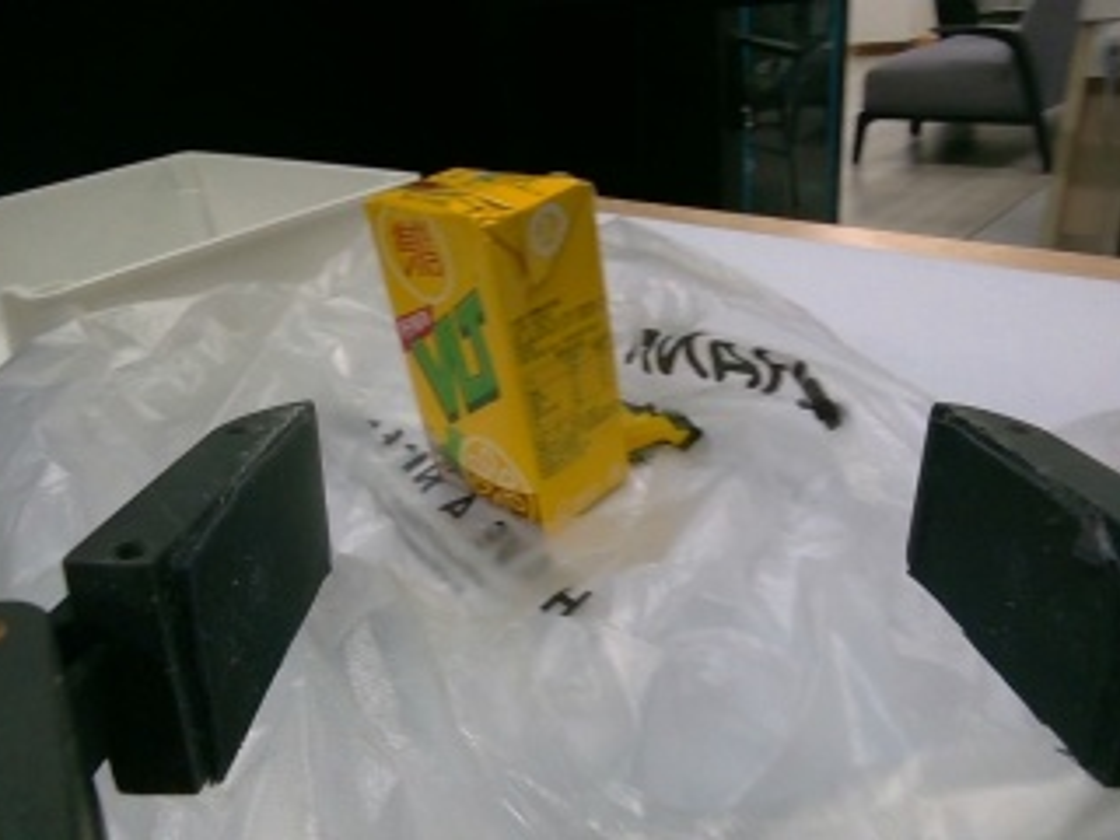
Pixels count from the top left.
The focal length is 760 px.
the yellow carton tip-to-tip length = 10.8 cm
